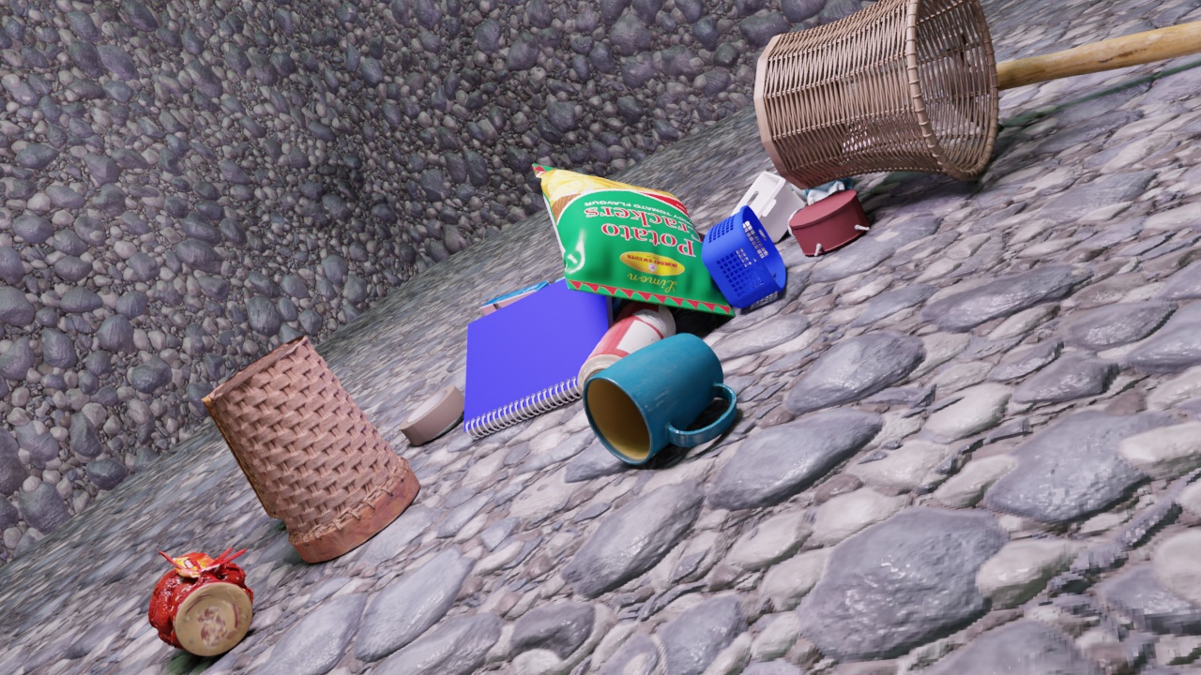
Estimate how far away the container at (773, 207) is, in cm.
115.9
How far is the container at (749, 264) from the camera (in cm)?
95.6
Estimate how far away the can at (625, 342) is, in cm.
89.7
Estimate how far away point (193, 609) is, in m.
0.81
